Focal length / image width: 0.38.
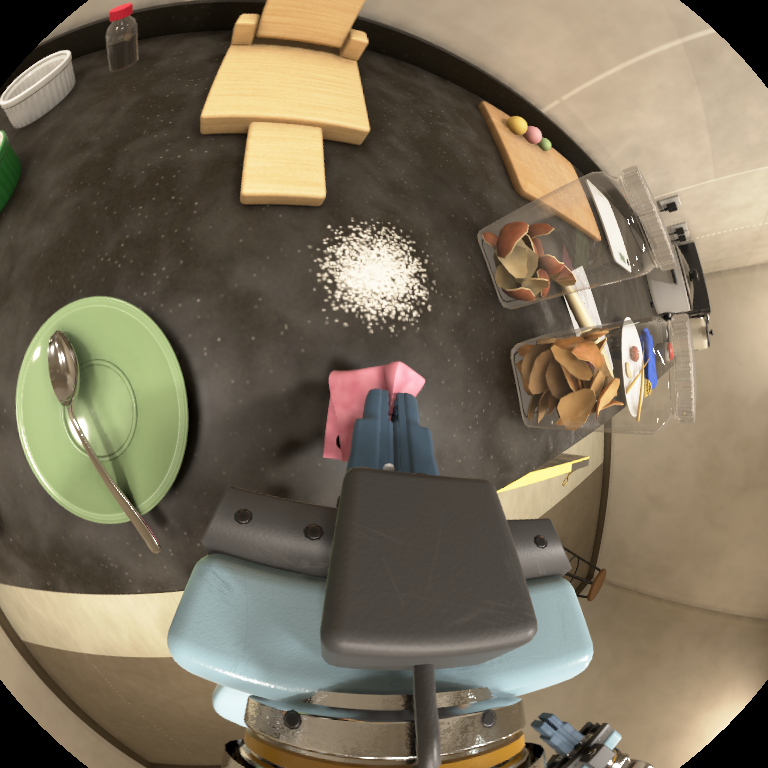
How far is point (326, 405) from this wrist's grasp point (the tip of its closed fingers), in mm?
47

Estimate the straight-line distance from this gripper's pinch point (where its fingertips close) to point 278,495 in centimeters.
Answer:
8.8

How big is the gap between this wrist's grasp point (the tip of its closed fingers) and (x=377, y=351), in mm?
58

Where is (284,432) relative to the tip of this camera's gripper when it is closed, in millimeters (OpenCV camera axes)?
(-63, 14, 13)

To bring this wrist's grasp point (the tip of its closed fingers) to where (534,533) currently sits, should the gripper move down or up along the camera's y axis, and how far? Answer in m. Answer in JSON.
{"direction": "down", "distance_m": 0.027}

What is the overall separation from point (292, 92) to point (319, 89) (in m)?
0.03

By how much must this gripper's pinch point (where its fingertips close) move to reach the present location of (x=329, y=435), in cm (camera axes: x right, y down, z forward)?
(-3.7, 1.7, 2.4)

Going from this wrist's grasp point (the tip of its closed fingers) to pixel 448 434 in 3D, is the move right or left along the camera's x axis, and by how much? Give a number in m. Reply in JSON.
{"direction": "right", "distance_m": 0.049}

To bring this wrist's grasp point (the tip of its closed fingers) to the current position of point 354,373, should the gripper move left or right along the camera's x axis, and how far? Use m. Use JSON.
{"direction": "left", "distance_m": 0.020}

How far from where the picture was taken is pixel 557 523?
171.2 centimetres

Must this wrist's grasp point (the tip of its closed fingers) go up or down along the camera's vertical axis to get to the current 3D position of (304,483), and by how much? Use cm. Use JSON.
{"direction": "down", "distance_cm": 4.8}

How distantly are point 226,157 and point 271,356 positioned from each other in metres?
0.16

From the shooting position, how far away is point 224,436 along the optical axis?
15.3 centimetres

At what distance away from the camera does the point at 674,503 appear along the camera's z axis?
143.1 centimetres

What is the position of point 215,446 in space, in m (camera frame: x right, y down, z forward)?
(-0.099, 0.037, 0.150)

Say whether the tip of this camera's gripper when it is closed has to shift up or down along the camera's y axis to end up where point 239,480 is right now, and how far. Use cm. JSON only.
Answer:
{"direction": "down", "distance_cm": 4.3}

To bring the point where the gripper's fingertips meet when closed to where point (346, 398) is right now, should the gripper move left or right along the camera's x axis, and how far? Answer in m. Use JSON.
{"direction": "left", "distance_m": 0.025}

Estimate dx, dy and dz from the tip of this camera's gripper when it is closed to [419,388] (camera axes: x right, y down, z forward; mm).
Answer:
(18, -13, 11)

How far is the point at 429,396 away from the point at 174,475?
0.590 feet

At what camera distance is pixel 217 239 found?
0.496ft
